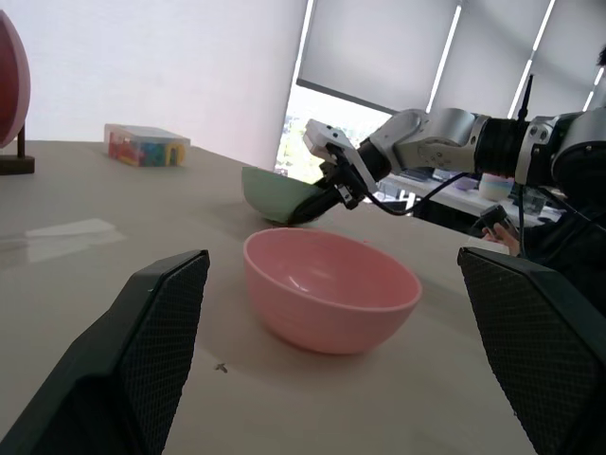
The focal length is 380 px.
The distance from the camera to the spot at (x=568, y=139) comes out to 0.342 m.
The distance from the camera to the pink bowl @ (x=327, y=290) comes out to 0.336 m.
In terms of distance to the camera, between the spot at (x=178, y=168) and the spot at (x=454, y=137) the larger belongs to the spot at (x=178, y=168).
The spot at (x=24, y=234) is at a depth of 0.339 m.
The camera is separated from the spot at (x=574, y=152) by 0.333 m.
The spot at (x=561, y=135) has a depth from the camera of 0.356 m.
